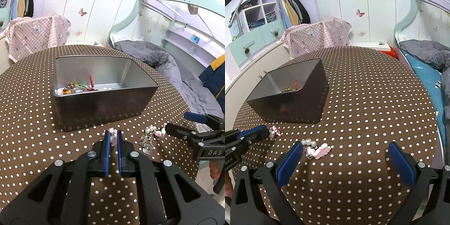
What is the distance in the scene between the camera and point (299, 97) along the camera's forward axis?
0.125 metres

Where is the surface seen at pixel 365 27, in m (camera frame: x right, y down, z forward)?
(0.375, -1.225, 1.145)

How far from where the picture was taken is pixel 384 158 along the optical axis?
0.114 meters

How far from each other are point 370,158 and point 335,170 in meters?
0.047

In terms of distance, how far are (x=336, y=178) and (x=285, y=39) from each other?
122.0cm

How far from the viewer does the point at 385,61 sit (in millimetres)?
256

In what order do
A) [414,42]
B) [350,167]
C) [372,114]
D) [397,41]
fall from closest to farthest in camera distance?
[350,167] < [372,114] < [414,42] < [397,41]

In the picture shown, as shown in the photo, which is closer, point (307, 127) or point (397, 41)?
point (307, 127)

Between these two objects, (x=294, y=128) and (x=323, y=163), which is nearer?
(x=323, y=163)

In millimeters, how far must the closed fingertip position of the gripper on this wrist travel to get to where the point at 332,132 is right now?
32

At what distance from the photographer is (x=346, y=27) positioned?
1.060 m

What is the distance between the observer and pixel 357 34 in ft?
4.156

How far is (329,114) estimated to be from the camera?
0.174 m

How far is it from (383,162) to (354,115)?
84 mm

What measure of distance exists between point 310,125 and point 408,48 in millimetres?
1301

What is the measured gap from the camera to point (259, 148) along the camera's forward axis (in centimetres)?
15.7

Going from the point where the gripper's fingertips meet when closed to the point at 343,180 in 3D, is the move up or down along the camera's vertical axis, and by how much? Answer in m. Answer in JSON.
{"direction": "down", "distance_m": 0.044}

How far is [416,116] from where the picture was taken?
5.43 inches

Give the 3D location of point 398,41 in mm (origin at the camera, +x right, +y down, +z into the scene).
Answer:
(783, -946, 998)

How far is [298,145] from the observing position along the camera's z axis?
10.4 cm

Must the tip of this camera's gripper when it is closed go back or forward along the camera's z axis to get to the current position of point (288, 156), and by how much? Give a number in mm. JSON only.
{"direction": "back", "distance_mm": 46}

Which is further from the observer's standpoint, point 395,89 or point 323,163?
point 395,89

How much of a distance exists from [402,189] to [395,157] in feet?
0.169

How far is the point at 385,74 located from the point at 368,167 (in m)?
0.200

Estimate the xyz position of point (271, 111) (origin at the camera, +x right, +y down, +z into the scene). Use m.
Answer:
(-0.112, -0.002, 0.158)

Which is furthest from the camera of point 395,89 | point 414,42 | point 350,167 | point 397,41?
point 397,41

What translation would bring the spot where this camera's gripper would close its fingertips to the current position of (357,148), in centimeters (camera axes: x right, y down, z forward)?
(1.4, 1.0, 0.2)
